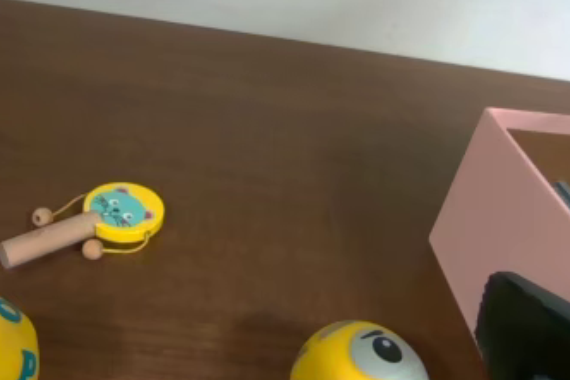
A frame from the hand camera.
Operator: If this photo were rotated a quarter turn counterclockwise, would the wooden handle near (x=24, y=246) end up below or above the yellow one-eyed egg near (x=357, y=373)?
a. below
b. above
Robot: a. below
Operator: A vertical partition drawn in the image halfway between the wooden handle near (x=24, y=246) and the yellow one-eyed egg near (x=357, y=373) splits the picture in two. Which part holds the wooden handle near (x=24, y=246): right or left?
a. left
b. right
Robot: a. left
